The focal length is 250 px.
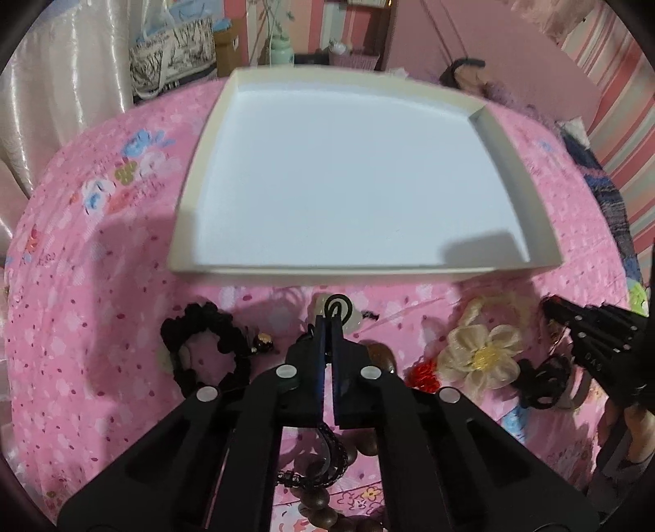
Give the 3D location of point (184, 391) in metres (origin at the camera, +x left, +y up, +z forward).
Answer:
(0.090, -0.082, 0.125)

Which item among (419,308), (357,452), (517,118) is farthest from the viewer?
(517,118)

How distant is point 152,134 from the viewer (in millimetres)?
191

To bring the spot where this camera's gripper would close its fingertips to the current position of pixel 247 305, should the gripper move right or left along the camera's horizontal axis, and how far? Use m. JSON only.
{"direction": "left", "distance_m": 0.052}

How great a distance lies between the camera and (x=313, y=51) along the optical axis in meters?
0.767

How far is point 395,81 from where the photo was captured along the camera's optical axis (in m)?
0.236

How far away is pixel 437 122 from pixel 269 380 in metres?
0.318

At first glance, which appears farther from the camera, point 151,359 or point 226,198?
point 226,198

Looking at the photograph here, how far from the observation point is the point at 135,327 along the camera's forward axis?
13.8cm

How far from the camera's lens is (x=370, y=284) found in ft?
0.547

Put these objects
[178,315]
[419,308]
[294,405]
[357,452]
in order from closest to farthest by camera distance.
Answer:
1. [294,405]
2. [357,452]
3. [178,315]
4. [419,308]

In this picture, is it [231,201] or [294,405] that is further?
[231,201]

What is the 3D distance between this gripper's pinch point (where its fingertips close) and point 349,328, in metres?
0.033

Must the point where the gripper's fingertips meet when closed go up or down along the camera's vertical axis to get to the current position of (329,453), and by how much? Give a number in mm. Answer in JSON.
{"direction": "down", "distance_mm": 72}

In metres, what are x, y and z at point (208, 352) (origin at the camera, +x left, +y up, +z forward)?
(0.076, -0.059, 0.142)

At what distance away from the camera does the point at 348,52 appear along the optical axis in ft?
2.403

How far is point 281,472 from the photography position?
0.376ft

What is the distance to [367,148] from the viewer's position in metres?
0.219

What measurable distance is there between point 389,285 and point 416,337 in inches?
1.64

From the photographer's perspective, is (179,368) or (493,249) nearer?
(179,368)

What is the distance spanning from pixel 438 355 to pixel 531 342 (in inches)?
4.43

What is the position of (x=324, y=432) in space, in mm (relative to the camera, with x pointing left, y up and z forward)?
(1, -95, 117)

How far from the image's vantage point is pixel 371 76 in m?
0.230

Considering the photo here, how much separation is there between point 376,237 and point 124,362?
0.211 meters

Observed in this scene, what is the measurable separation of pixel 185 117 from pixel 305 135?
142mm

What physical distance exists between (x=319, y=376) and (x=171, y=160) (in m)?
0.227

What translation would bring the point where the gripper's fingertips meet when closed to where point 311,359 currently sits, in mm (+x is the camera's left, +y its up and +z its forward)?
(5, 1, -47)
